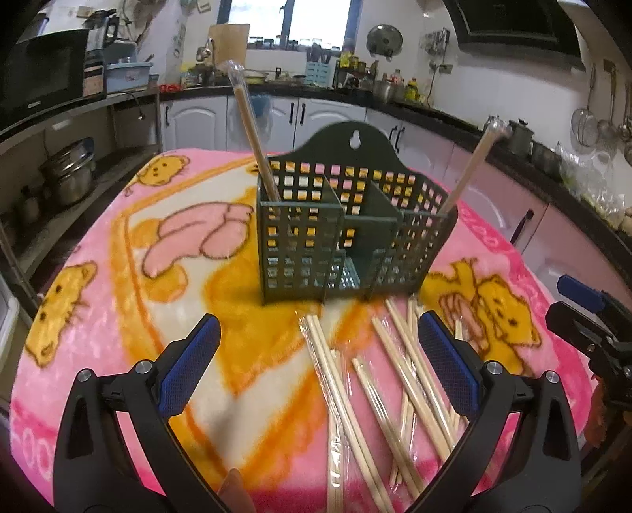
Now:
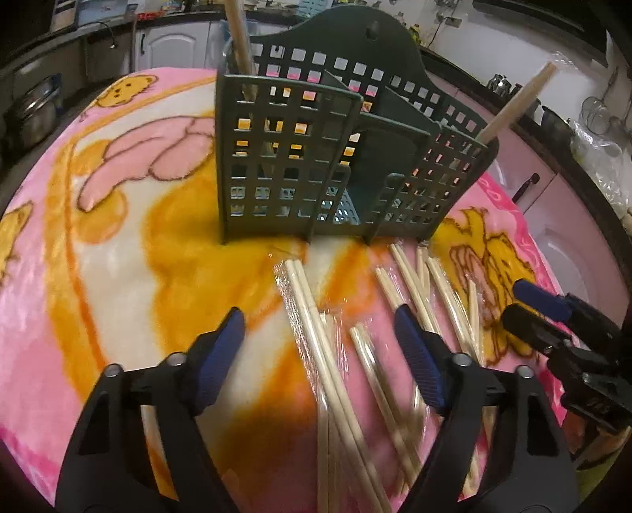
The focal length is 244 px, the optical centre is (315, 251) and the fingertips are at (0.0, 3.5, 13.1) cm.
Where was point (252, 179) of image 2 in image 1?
[281, 264]
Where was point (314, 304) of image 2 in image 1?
[326, 344]
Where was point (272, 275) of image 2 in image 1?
[298, 325]
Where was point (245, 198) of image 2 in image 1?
[278, 276]
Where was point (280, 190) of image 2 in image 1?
[300, 270]
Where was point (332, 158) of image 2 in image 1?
[332, 248]
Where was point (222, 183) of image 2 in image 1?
[262, 268]
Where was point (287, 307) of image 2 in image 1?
[308, 346]
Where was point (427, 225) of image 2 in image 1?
[414, 282]
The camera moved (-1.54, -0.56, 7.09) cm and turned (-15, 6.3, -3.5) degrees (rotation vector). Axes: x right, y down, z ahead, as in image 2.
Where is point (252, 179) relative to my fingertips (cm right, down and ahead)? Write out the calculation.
Same point in image 1: (281, 264)
Lens distortion: too large to triangulate
Estimated depth ≈ 12.5 cm
Right of the camera ≈ -3.4 cm
Down from the camera ≈ -3.9 cm
From the fingertips = (right, down, depth) − fingertips = (-3.4, -3.9, 12.5) − (0.0, 3.5, 13.1) = (-3.4, -7.4, -0.6) cm
Between the fingers? no
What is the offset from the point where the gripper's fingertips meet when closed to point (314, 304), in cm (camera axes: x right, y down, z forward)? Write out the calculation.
Same point in image 1: (326, 344)
Lens distortion: too large to triangulate
Estimated depth ≈ 13.5 cm
Right of the camera = (x − centre x) × depth ÷ focal length = (314 − 315) × 13.5 ÷ 244 = -0.1 cm
Down from the camera = (y − centre y) × depth ÷ focal length = (304 − 251) × 13.5 ÷ 244 = 2.9 cm
From the fingertips = (right, down, depth) − fingertips = (-0.1, 2.9, 13.5) − (0.0, 3.5, 13.1) = (-0.1, -0.6, 0.4) cm
Between the fingers? maybe
